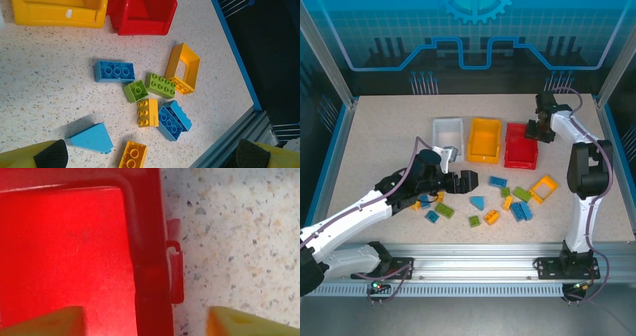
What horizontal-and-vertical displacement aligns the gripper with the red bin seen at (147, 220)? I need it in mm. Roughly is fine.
right by 0, then up by 39
